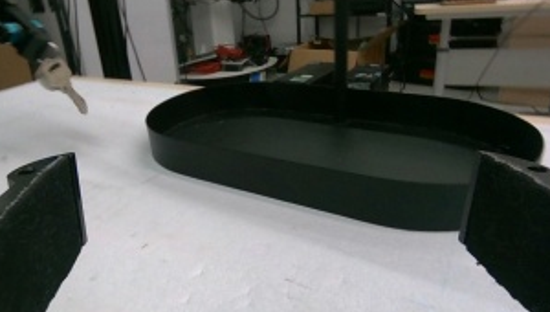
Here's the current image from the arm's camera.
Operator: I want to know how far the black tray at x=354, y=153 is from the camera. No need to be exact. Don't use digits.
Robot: Three hundred eighteen millimetres
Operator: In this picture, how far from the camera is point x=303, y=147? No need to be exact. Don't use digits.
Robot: Three hundred thirty-two millimetres
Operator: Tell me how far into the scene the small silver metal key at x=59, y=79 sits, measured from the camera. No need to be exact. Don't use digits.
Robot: Three hundred six millimetres
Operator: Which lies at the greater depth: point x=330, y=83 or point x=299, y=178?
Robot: Point x=330, y=83
